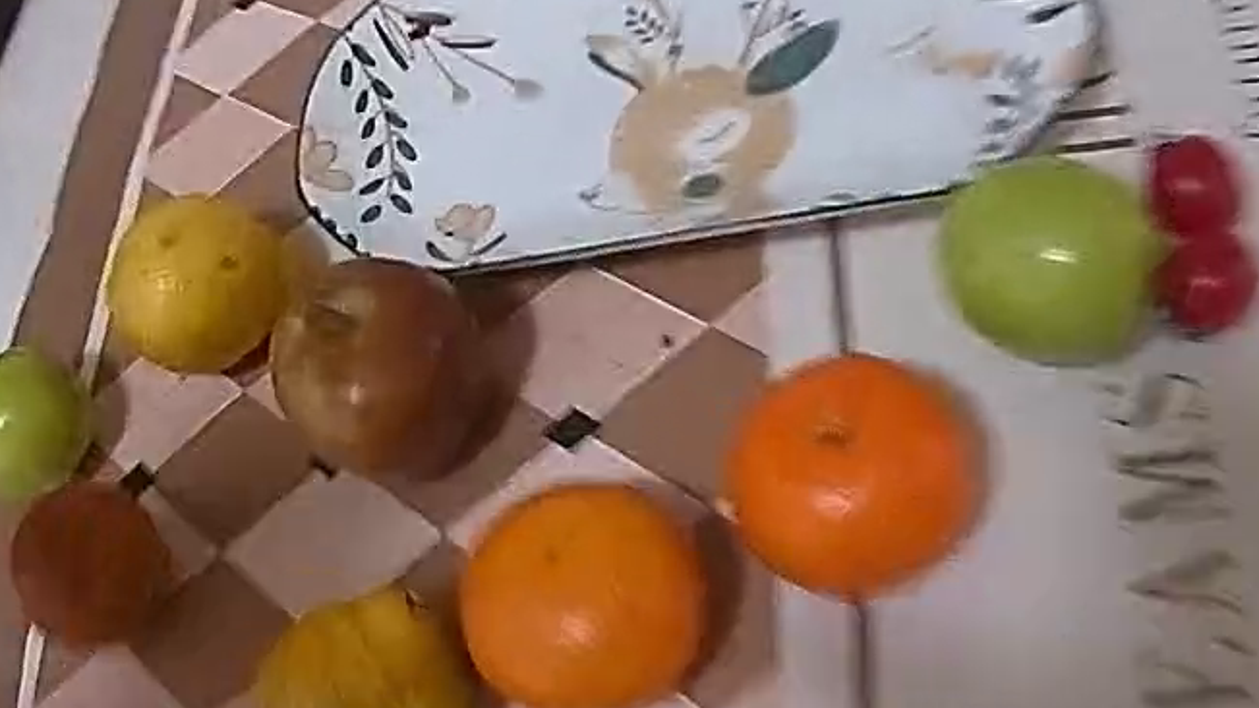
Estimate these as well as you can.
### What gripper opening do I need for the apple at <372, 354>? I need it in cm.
6.0

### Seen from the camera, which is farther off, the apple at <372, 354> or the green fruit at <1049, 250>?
apple

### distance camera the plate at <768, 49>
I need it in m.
0.383

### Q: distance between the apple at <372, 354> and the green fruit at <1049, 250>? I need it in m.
0.182

